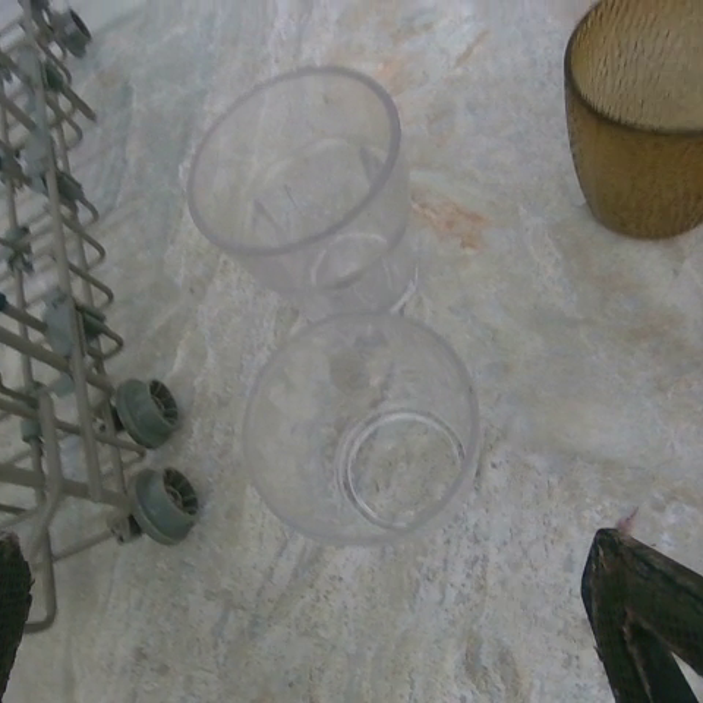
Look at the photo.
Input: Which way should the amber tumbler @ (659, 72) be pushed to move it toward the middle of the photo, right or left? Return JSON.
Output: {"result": "left"}
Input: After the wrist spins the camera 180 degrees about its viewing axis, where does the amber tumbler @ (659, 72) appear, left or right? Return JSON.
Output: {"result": "left"}
